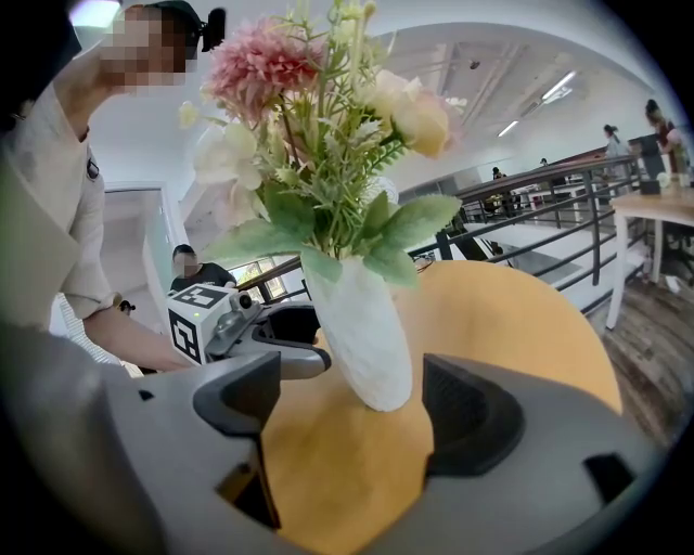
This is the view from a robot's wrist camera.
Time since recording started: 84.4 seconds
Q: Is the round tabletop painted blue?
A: No, the round tabletop is a light wood colour.
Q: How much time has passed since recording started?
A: 84.4 seconds
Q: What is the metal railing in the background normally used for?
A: It is normally used to keep people from falling over an edge.
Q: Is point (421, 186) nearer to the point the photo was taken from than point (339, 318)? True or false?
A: false
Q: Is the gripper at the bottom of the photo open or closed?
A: The gripper is open, with a gap between its two jaws.
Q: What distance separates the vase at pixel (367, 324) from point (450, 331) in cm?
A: 19.1 cm
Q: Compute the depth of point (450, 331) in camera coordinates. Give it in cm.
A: 23.6 cm
